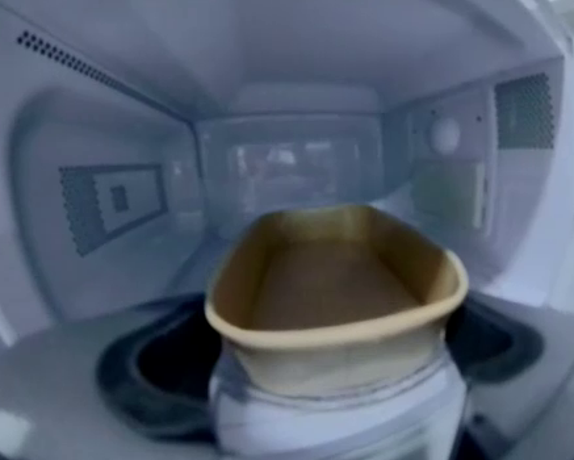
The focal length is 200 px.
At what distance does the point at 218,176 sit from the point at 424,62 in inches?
11.36

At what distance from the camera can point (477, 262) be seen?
0.433 ft

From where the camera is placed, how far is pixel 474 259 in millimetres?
135

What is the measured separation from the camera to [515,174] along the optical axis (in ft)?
0.268

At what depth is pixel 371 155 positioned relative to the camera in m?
0.283

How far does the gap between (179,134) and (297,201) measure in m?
0.190

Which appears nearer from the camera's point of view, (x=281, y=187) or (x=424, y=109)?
(x=424, y=109)

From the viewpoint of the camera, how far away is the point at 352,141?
27.7 cm

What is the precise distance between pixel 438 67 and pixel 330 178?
0.701 ft

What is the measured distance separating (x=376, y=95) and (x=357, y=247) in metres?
0.213

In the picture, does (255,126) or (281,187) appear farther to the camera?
(281,187)

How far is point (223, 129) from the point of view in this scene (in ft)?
0.842

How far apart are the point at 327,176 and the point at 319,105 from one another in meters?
0.110

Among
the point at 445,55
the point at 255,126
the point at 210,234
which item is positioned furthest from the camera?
the point at 210,234

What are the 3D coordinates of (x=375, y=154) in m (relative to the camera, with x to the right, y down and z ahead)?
(0.139, -0.122, 0.281)

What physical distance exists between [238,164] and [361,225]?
20.8cm

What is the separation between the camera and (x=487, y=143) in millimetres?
98

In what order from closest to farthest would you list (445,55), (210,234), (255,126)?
1. (445,55)
2. (255,126)
3. (210,234)

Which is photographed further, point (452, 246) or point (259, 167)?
point (259, 167)

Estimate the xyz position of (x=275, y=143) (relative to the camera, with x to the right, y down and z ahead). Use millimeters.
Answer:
(-21, -125, 277)

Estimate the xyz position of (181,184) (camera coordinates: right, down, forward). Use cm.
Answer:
(-13.6, -5.4, 24.7)

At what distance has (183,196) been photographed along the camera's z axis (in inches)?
9.86

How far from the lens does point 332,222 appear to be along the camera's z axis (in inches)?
6.07
